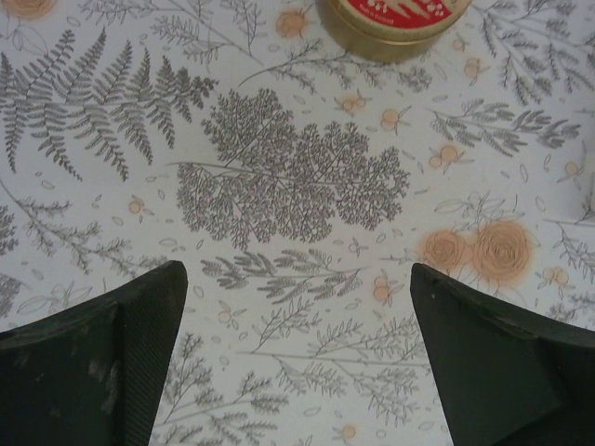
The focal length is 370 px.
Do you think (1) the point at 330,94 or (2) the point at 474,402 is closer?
(2) the point at 474,402

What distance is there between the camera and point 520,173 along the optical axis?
255mm

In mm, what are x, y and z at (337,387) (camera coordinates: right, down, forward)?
(30, 113, 249)

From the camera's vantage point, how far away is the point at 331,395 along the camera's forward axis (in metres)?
0.249

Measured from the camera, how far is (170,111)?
24.4 cm

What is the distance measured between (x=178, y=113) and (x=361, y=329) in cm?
19.2

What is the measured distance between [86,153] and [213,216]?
94mm

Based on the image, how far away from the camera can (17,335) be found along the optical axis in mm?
68

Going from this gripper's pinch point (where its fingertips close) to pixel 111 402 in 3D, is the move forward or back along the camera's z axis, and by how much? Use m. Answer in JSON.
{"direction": "back", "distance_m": 0.064}

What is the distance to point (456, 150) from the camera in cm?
25.3

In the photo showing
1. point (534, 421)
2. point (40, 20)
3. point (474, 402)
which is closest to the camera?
point (534, 421)

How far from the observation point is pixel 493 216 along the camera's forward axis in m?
0.254

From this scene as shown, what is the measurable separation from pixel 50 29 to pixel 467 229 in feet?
1.027

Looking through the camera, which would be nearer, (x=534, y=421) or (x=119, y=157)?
(x=534, y=421)

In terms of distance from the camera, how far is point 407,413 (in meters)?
0.251

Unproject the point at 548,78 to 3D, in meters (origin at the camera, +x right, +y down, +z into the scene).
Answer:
(0.181, -0.103, 0.256)

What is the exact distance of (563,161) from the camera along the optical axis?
256 millimetres

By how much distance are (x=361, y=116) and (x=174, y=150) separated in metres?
0.129

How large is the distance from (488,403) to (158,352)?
0.315 ft

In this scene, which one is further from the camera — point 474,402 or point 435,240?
point 435,240

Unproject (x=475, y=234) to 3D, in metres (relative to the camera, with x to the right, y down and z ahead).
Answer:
(0.127, 0.008, 0.253)

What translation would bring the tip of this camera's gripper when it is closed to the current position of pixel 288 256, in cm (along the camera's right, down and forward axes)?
(-0.5, 0.4, 9.8)

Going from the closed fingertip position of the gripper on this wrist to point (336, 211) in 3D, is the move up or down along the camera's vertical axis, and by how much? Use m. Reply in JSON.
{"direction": "up", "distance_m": 0.027}

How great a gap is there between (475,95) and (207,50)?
0.617ft

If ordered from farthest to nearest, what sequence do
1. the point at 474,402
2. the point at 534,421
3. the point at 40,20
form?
1. the point at 40,20
2. the point at 474,402
3. the point at 534,421

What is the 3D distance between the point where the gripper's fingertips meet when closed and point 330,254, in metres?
0.102

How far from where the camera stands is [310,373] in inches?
9.78
